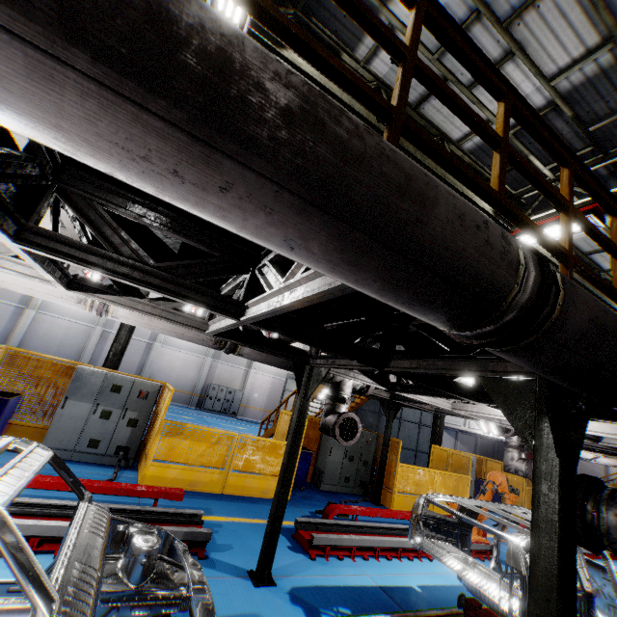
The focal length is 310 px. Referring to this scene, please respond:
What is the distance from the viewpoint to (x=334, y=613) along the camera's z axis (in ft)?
14.7

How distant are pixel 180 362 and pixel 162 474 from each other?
60.7ft

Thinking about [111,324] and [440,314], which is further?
[111,324]

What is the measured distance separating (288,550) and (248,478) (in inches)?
108

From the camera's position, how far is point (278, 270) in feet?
9.22

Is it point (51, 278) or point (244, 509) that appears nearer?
point (51, 278)

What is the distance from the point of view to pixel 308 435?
11.6 meters

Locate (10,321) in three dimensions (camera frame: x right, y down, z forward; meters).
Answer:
(-19.49, 0.85, 20.16)

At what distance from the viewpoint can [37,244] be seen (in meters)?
2.53

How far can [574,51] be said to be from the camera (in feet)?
16.7

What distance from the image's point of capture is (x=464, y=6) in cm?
488

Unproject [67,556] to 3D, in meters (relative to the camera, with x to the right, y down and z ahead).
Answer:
(-1.70, 1.75, 2.17)

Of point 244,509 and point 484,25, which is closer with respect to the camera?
point 484,25

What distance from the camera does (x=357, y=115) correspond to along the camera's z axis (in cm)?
581

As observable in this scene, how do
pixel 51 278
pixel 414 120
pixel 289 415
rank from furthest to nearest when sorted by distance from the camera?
pixel 289 415 > pixel 414 120 > pixel 51 278

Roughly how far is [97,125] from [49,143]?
7.9 inches

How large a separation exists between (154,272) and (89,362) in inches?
944

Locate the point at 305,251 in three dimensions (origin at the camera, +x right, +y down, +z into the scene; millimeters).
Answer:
(-11, -182, 980)

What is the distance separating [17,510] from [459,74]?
1026 centimetres

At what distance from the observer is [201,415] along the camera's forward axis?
21.9 meters

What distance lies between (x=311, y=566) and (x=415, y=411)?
19441 millimetres

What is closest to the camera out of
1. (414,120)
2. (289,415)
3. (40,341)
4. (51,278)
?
(51,278)

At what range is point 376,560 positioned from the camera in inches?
255
